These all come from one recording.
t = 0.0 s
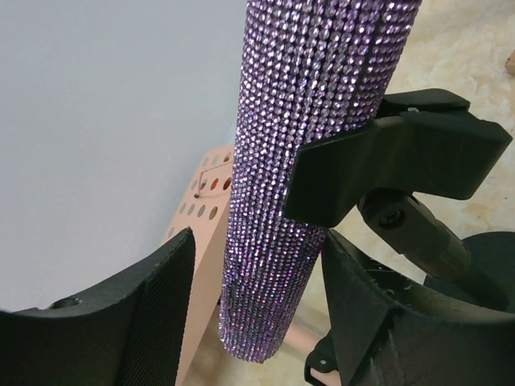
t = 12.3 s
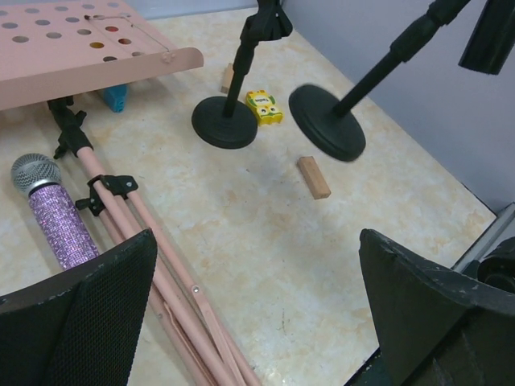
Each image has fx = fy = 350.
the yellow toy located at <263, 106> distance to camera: 61 centimetres
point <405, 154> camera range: 68 centimetres
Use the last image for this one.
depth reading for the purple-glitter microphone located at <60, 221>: 37 centimetres
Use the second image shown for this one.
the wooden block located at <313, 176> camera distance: 55 centimetres
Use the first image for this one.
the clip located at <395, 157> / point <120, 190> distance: 53 centimetres
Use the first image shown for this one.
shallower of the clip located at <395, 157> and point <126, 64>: the clip located at <395, 157>
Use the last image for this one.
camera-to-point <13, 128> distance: 47 centimetres
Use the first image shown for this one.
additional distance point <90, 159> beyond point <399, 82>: 12 centimetres
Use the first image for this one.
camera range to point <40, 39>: 49 centimetres
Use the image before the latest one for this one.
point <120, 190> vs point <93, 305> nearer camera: point <93, 305>
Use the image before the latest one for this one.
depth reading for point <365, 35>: 7 centimetres
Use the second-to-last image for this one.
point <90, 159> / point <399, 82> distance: 45 centimetres
